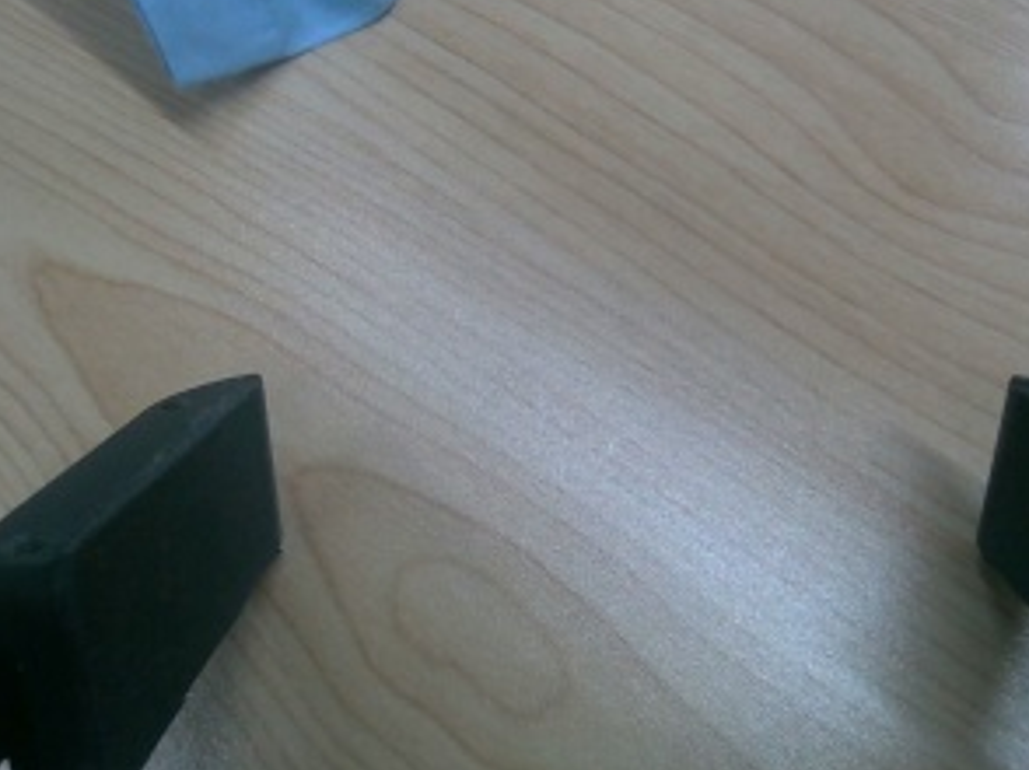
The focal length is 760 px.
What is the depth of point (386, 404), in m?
0.11
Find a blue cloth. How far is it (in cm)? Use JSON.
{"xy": [243, 5], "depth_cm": 13.1}
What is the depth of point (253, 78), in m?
0.14
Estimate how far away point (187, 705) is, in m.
0.09
